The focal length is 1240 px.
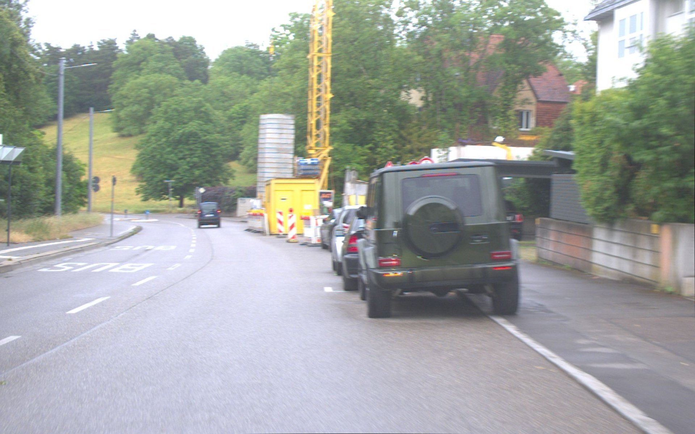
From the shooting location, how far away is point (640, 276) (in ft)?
68.1

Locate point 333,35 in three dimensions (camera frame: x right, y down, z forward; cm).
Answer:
(-68, -1035, 7285)

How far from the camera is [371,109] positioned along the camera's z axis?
77616 mm

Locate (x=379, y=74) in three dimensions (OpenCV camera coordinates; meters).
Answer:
(2.14, -8.59, 77.63)

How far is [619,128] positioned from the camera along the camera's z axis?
61.3 ft

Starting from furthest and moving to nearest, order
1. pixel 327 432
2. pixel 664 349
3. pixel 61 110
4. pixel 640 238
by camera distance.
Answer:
pixel 61 110 > pixel 640 238 > pixel 664 349 > pixel 327 432

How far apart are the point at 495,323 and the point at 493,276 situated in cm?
61

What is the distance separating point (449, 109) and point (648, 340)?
217ft

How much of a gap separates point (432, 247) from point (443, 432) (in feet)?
22.7

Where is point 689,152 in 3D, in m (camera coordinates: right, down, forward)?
(5.07, -0.88, 18.30)

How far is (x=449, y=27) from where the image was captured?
7963cm

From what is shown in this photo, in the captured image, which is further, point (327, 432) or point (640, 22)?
point (640, 22)

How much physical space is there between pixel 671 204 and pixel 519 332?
616 centimetres

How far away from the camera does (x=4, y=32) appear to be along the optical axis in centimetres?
6001

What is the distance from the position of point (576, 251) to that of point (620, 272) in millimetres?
3888

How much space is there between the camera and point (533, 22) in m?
78.6

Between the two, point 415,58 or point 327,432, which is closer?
point 327,432

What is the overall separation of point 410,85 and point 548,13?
386 inches

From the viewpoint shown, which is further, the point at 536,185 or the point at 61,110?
the point at 61,110

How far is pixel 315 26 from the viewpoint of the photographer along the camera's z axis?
3108 inches

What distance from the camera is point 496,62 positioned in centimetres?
7910

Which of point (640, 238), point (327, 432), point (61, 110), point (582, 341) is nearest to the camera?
point (327, 432)

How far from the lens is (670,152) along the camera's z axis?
58.9 ft
